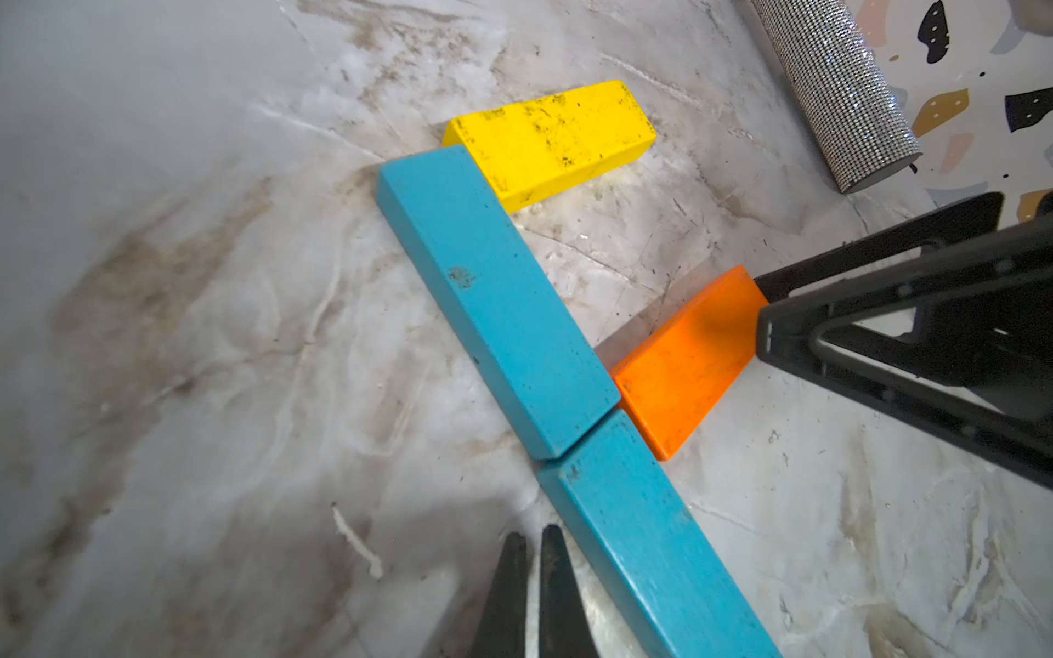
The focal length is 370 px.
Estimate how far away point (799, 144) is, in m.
0.24
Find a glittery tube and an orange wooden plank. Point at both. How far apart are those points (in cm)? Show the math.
Glittery tube: pixel (868, 142), depth ~ 22.5 cm
Orange wooden plank: pixel (678, 373), depth ~ 11.9 cm
Offset across the image ~ 20.3 cm
Depth offset = 22.5 - 11.9 = 10.6 cm
Straight-line distance = sqrt(offset across the image**2 + depth offset**2) = sqrt(20.3**2 + 10.6**2) = 22.9 cm
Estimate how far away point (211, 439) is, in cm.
7.8
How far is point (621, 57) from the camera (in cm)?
18.5
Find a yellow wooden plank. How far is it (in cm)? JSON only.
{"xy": [543, 145], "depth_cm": 12.3}
